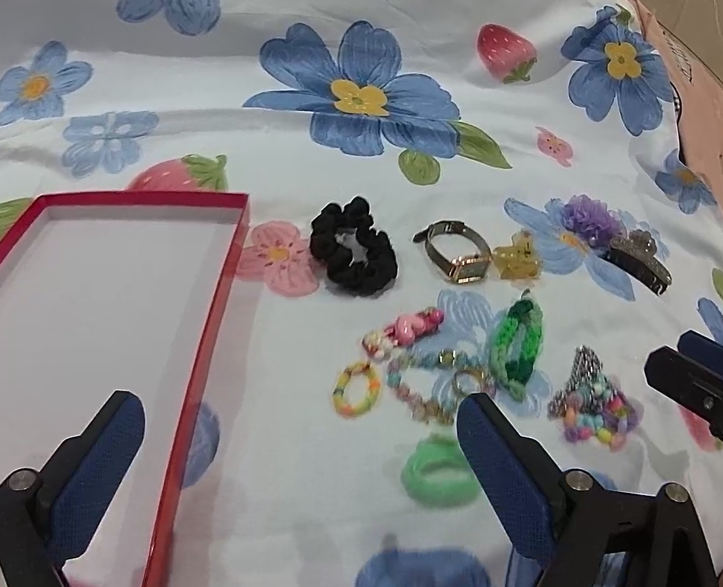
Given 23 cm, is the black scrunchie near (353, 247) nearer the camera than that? no
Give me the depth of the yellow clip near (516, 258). 32.0 cm
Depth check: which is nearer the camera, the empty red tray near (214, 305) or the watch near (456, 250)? the empty red tray
